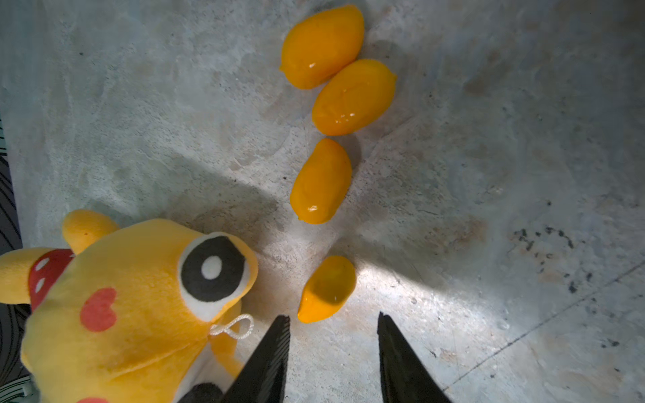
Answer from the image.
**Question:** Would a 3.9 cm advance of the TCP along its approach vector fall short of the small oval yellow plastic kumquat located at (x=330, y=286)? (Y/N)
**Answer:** N.

